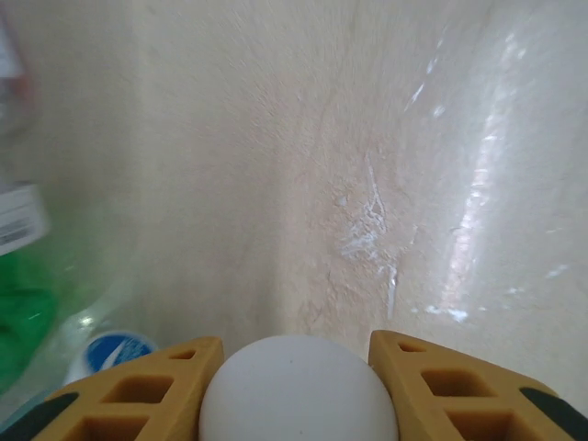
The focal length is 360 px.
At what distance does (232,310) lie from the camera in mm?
159

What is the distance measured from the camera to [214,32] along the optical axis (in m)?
0.12

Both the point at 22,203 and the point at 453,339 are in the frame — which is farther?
the point at 453,339

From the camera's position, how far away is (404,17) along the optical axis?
0.12 m

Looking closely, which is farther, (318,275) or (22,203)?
(318,275)

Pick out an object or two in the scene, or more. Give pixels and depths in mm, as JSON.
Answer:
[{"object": "blue-and-white cap", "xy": [116, 349], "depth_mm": 132}, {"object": "blurry green bottle", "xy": [18, 322], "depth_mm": 127}]

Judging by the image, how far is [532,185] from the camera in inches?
5.49

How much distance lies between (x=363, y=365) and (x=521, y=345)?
0.13 metres

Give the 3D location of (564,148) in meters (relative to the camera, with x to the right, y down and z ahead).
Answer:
(0.105, -0.027, 0.135)

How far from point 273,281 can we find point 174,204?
0.05 meters

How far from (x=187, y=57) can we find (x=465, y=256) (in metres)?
0.13

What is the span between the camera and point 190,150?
5.43 inches

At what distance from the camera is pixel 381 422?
6.5cm

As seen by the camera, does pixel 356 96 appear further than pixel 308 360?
Yes

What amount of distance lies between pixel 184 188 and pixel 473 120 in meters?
0.11

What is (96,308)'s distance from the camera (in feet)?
0.53

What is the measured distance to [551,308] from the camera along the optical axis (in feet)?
0.51

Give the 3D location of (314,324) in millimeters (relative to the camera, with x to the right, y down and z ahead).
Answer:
(11, 48, 161)
